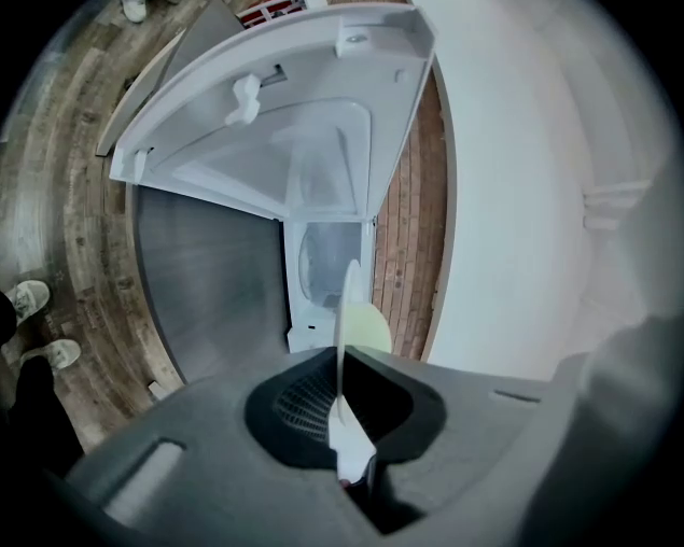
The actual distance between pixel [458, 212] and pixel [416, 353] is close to 95.1 cm.
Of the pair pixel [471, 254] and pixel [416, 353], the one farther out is pixel [416, 353].
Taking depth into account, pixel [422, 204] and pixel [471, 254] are 37.2 cm apart.
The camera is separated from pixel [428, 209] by 79.4 cm.
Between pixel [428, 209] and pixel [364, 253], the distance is 64.0 cm.
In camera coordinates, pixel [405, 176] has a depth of 76.5 cm.
